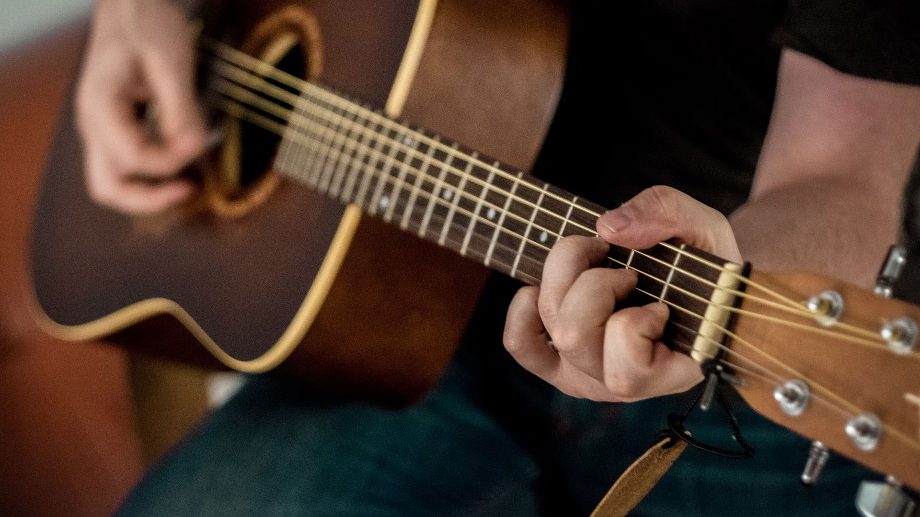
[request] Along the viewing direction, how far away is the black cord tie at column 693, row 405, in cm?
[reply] 53.3 centimetres
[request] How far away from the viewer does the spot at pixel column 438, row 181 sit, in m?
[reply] 0.736 metres
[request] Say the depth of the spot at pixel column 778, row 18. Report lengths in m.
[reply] 0.747 metres
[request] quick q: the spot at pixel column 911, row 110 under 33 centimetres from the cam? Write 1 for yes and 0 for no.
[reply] 0
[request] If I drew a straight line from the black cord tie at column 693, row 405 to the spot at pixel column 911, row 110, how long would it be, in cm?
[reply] 33.3 centimetres
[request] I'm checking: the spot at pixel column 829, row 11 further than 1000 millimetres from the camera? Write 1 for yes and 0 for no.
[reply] 0
